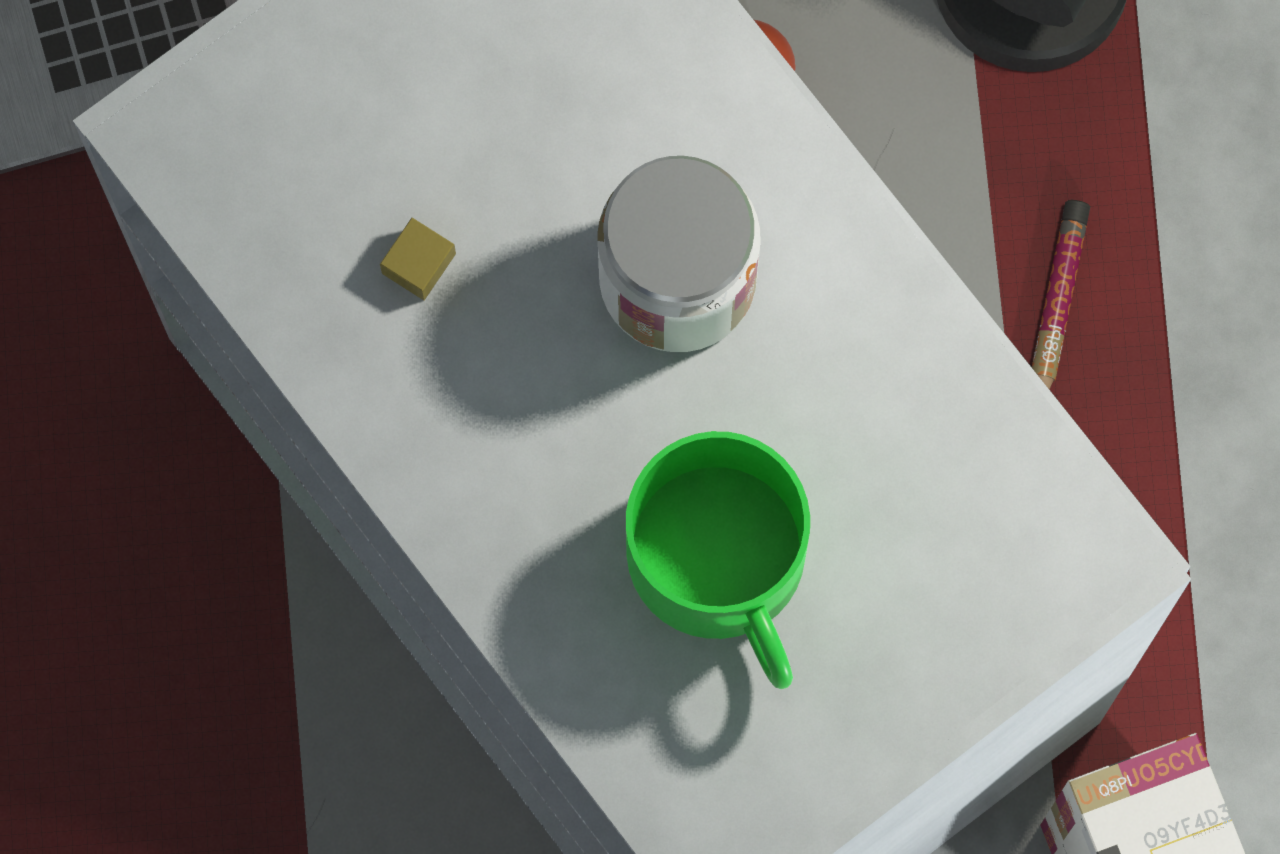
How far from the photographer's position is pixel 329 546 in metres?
2.822

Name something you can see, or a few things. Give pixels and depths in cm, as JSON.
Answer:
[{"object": "marker", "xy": [1060, 290], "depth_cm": 284.1}, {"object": "mug", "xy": [720, 540], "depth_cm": 232.9}]

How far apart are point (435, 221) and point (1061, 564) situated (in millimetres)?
346

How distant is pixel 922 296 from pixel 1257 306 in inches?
45.86

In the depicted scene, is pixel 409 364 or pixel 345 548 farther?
pixel 345 548

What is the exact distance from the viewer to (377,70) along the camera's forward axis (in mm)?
2381

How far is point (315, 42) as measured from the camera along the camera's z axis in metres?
2.384

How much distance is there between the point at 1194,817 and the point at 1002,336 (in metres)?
0.371

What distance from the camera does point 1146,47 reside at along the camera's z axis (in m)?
3.521

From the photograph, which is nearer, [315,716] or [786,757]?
[786,757]

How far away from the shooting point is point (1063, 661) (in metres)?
2.321

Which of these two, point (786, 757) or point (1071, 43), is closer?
point (786, 757)

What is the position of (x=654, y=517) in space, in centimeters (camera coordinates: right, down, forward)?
(0.7, 4.3, 233.2)

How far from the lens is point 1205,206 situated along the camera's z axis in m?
3.497

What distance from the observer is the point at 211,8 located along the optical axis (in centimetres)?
287.9

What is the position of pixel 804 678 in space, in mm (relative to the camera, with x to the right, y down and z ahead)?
(79, 120, 2320)

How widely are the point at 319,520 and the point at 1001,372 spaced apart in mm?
598

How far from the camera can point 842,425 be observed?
2345 millimetres
